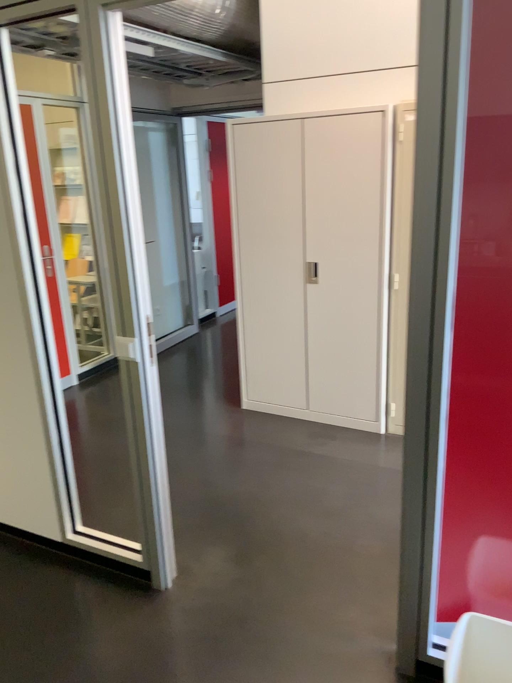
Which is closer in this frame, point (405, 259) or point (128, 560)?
point (128, 560)

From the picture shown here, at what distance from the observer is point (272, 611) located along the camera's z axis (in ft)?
7.00

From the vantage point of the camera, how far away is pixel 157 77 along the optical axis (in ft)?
14.7

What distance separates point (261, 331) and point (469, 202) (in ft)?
7.42

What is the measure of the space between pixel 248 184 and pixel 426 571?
8.05 ft

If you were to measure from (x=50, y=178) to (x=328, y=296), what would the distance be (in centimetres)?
226

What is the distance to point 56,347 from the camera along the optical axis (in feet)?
13.5

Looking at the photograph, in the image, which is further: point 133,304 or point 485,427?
point 133,304

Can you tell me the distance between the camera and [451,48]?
1324 mm

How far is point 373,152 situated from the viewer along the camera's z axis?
307 centimetres

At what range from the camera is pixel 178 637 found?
80.0 inches

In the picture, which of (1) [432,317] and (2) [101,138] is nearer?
(1) [432,317]

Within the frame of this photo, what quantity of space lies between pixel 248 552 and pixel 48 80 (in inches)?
131

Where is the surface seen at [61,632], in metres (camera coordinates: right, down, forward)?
(-0.71, 1.10, 2.08)

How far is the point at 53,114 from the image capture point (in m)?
4.14

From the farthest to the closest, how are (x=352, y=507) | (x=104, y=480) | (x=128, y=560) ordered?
1. (x=104, y=480)
2. (x=352, y=507)
3. (x=128, y=560)

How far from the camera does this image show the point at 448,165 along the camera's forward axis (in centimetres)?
139

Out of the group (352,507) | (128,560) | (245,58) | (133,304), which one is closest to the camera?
(133,304)

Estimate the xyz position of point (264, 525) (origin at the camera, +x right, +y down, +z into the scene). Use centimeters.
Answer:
(4, 89, 264)

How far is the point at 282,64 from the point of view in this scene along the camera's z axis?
3.67m

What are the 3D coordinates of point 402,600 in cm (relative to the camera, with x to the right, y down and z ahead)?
(46, 84, 178)

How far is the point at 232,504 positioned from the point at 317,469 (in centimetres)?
55

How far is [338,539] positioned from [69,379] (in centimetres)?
263
